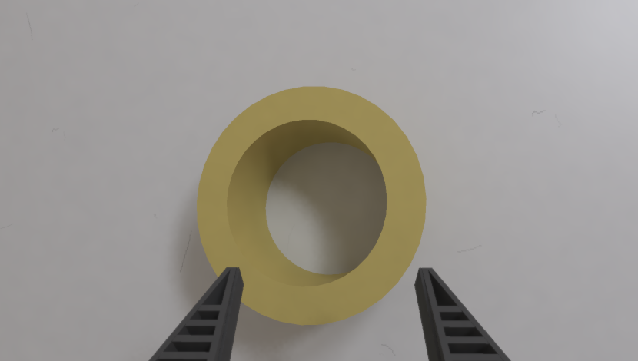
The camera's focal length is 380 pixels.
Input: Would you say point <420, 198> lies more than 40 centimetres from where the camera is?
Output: no
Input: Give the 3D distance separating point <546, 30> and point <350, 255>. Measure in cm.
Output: roughly 15.9 centimetres
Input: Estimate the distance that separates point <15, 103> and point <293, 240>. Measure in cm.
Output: roughly 24.6 centimetres
